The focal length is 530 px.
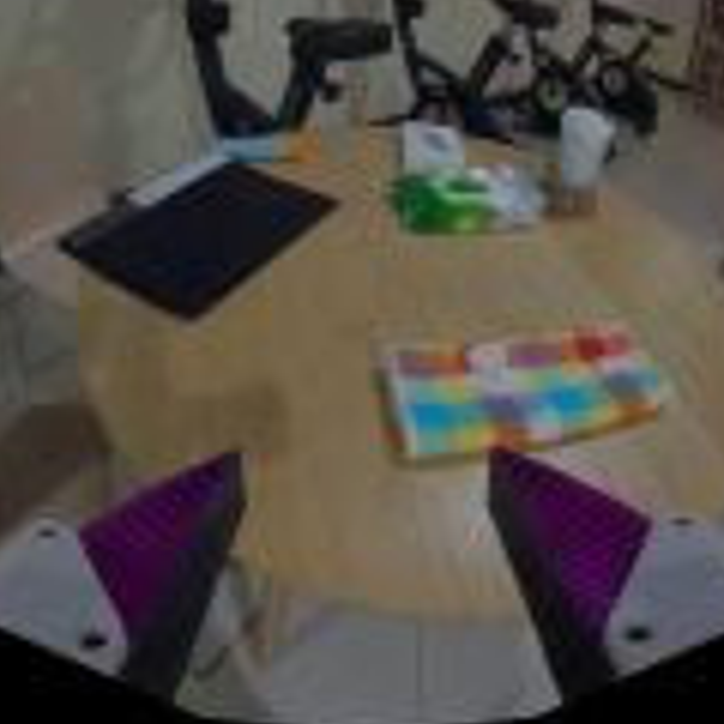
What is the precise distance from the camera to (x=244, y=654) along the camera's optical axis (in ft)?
3.176

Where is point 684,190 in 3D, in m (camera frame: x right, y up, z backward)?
(2.233, 1.076, -3.001)

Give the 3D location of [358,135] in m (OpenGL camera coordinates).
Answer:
(-0.006, 0.416, -0.917)

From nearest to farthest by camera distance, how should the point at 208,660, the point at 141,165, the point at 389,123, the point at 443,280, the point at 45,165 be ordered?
the point at 443,280, the point at 208,660, the point at 45,165, the point at 141,165, the point at 389,123

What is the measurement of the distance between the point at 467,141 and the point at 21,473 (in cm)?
102.2

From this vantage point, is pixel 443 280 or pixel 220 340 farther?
pixel 443 280

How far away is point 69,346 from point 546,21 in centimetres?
216.3

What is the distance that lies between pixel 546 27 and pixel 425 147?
1475 mm

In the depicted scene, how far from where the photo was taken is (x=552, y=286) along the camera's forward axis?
0.628 m

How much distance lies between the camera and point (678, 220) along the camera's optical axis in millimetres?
2654

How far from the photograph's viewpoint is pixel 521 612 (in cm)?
33.9

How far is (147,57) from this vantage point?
1692mm

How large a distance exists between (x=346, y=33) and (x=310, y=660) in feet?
4.638

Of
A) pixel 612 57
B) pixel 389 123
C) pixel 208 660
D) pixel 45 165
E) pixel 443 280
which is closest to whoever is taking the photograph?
pixel 443 280

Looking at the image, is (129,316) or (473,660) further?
(473,660)

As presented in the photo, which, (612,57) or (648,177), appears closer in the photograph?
(648,177)

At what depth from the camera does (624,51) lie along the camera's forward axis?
4444mm

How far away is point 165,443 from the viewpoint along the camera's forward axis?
0.418 metres

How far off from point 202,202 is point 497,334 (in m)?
0.424

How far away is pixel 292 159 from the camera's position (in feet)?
2.663

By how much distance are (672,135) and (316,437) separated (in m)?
4.892

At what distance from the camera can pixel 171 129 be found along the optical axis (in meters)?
1.984

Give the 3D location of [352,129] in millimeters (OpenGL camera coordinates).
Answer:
(-18, 438, -937)
